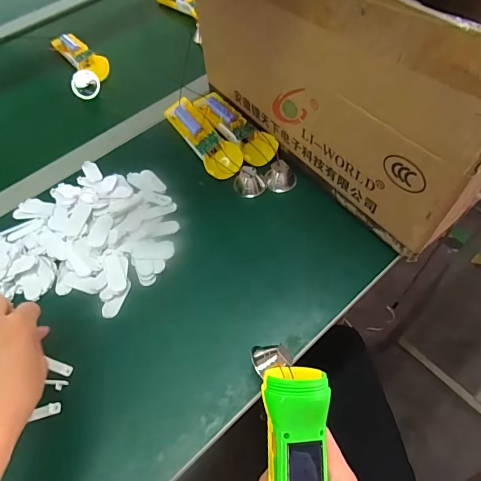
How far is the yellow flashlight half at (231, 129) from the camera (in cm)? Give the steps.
Endpoints: (204, 95), (270, 162)
Real size ≈ 13.6 cm
Size in pixels = sqrt((270 - 204)^2 + (162 - 95)^2) = 94 px
Focal length ≈ 380 px
Distance from the camera = focal length * real size / size in pixels = 380 * 13.6 / 94 = 55.0 cm
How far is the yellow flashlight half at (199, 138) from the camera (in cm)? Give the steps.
Endpoints: (178, 99), (235, 174)
Real size ≈ 13.5 cm
Size in pixels = sqrt((235 - 178)^2 + (174 - 99)^2) = 94 px
Distance from the camera = focal length * real size / size in pixels = 380 * 13.5 / 94 = 54.6 cm
